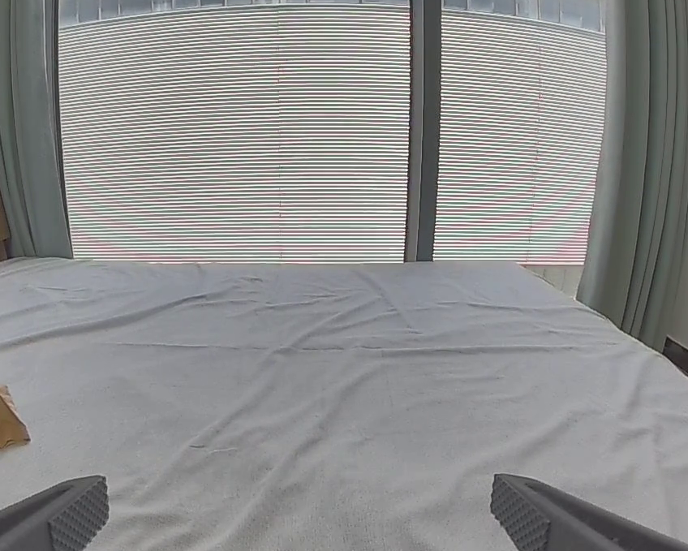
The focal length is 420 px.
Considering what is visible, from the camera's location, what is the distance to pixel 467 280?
1303 mm

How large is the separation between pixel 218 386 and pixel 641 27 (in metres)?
1.809

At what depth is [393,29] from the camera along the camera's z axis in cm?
143.7

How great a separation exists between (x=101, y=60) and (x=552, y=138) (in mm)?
1752

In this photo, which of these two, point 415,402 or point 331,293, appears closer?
point 415,402

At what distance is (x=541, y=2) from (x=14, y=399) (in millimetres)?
1962

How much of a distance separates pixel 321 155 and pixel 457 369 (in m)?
1.032

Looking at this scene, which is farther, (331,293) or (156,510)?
(331,293)

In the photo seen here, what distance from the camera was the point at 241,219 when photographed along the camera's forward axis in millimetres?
1557

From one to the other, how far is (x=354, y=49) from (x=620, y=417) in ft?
4.625

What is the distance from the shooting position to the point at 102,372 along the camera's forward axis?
0.677 m

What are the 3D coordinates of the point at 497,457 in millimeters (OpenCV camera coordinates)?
(207, 239, 523)

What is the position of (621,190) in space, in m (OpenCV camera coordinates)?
(1.042, -0.310, 1.412)

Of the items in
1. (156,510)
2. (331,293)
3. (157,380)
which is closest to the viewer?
(156,510)

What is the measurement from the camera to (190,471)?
18.79 inches

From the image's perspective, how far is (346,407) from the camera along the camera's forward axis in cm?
63.7

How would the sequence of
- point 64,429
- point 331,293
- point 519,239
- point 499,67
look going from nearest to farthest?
point 64,429
point 331,293
point 499,67
point 519,239

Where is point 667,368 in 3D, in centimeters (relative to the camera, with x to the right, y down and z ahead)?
(68.2, 19.4, 76.1)

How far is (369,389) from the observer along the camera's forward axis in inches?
27.25

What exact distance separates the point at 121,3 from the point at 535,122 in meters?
1.639

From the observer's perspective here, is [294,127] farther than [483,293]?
Yes

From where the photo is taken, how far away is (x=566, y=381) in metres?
0.715

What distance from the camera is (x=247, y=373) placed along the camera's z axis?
2.360 ft
